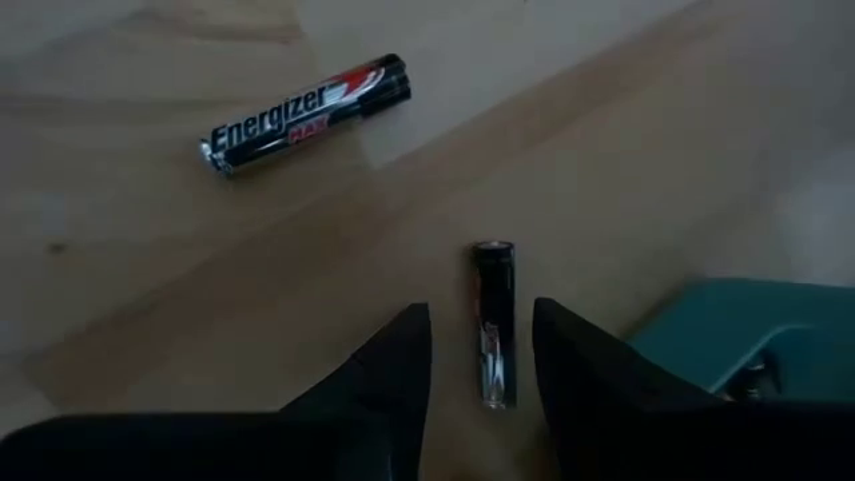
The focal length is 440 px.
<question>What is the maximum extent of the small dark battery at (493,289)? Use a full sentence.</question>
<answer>The estimated length of the small dark battery at (493,289) is 4.4 centimeters.</answer>
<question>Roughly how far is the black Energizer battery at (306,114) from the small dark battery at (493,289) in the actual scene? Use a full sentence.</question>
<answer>The small dark battery at (493,289) lies at a distance from the black Energizer battery at (306,114) of about 5.9 centimeters.</answer>
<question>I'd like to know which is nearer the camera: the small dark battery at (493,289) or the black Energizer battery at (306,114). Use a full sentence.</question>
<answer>Between the small dark battery at (493,289) and the black Energizer battery at (306,114), the lens is nearest to the black Energizer battery.</answer>
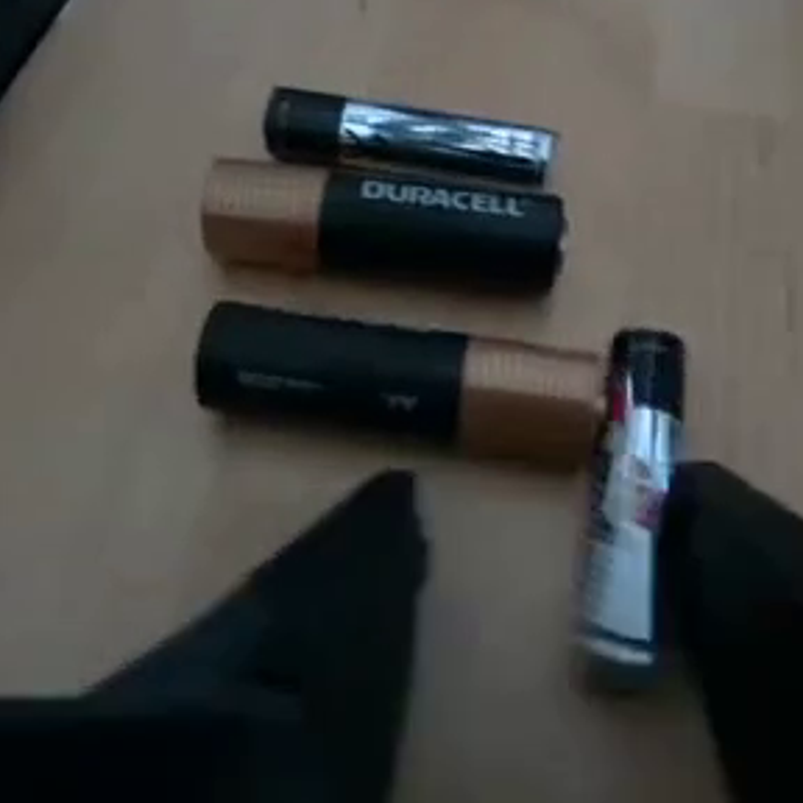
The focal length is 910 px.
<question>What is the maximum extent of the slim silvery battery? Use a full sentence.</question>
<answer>The estimated length of the slim silvery battery is 3.7 centimeters.</answer>
